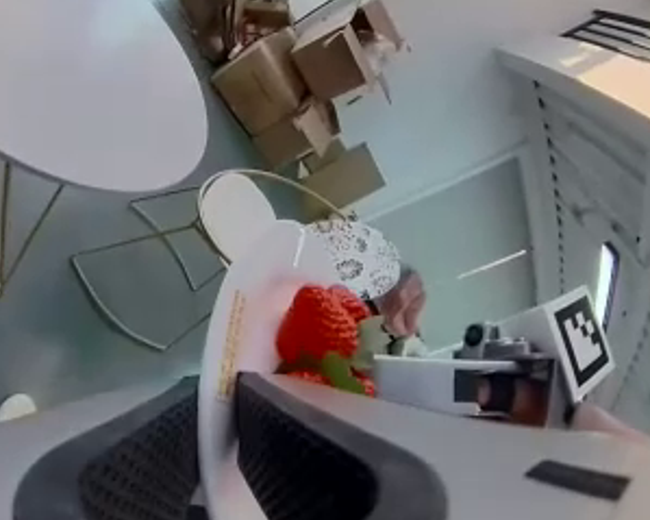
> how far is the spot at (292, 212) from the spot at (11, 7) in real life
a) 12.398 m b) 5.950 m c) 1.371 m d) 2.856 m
d) 2.856 m
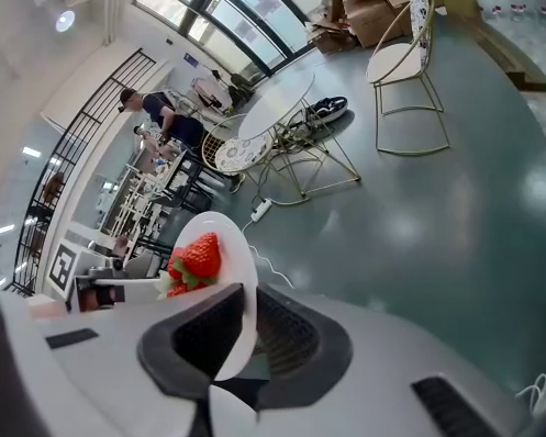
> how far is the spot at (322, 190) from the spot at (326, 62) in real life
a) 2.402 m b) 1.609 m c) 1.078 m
a) 2.402 m
